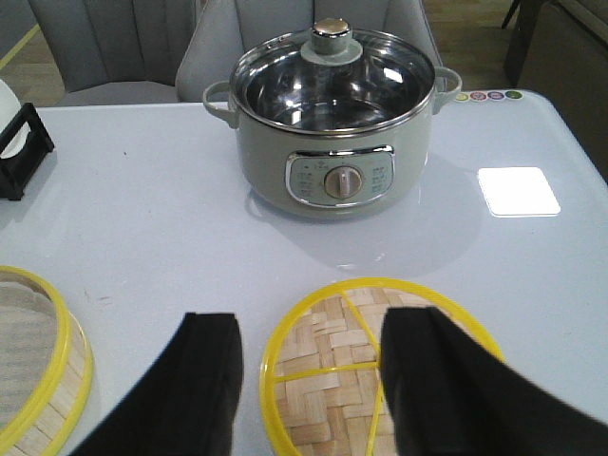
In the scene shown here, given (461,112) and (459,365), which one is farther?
(461,112)

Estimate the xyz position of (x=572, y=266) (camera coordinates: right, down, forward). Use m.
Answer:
(0.300, 0.055, 0.522)

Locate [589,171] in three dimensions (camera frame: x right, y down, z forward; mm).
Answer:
(386, -61, 631)

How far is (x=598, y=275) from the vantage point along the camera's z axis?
51.3 centimetres

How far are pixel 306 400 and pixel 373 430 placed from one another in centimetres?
6.1

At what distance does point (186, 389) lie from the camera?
8.4 centimetres

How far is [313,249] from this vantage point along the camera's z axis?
554 mm

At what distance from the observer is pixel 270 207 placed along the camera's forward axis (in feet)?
1.989

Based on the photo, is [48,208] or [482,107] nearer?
[48,208]

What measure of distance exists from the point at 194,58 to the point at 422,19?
0.396 m

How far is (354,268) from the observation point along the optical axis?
1.746ft

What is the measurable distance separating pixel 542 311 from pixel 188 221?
1.363 feet

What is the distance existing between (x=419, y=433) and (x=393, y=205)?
0.535 m

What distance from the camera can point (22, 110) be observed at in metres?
0.645

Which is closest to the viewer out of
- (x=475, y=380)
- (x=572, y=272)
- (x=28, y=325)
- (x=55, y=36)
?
(x=475, y=380)

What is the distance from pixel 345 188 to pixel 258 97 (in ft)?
0.523

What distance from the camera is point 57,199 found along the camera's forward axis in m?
0.630

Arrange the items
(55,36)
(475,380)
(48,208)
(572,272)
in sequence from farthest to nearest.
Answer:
(55,36)
(48,208)
(572,272)
(475,380)

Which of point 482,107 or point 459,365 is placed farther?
point 482,107

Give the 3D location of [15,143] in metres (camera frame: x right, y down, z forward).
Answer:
(-0.383, -0.098, 0.634)

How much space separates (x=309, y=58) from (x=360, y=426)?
0.372m

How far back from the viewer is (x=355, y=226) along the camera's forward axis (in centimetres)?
57.8

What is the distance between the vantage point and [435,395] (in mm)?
83
